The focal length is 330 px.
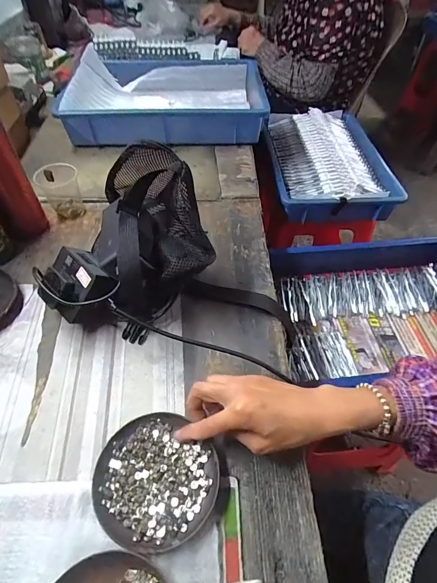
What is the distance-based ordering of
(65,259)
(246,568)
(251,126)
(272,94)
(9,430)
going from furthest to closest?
1. (272,94)
2. (251,126)
3. (65,259)
4. (9,430)
5. (246,568)

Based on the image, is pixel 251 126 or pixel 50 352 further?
pixel 251 126

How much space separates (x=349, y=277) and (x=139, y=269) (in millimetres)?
467

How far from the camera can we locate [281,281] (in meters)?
0.689

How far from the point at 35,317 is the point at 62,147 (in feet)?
1.427

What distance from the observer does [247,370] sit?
40.3cm

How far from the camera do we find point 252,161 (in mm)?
688

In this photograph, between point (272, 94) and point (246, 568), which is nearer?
point (246, 568)

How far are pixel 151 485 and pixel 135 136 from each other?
0.630m

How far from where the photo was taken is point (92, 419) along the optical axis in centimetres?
37.0

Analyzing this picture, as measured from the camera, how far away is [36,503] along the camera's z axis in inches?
12.49

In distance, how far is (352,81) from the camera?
3.444ft

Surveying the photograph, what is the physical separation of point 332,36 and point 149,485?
1.134 metres

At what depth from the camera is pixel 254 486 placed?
33.4 cm

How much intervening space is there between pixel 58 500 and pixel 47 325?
0.694 ft

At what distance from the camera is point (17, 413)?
1.224 feet

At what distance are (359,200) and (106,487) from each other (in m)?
0.720

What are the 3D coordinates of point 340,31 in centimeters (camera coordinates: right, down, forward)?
(33.1, -70.5, 89.9)

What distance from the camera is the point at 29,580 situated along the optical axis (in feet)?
0.932

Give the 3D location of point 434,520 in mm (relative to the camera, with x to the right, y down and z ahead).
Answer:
(242, 256, 375)

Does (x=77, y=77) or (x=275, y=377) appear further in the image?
(x=77, y=77)

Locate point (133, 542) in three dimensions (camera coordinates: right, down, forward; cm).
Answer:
(-7.4, 21.7, 29.1)

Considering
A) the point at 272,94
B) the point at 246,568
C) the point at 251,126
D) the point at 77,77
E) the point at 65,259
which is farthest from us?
the point at 272,94
